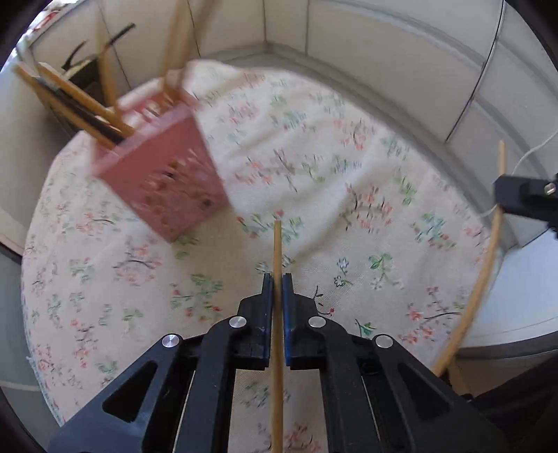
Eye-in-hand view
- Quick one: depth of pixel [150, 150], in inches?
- roughly 4.4 inches
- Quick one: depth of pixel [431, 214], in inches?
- roughly 6.9 inches
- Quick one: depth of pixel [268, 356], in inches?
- roughly 2.6 inches
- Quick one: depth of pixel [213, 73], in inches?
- roughly 12.1 inches
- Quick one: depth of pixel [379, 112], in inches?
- roughly 26.6 inches
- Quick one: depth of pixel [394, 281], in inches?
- roughly 5.9 inches
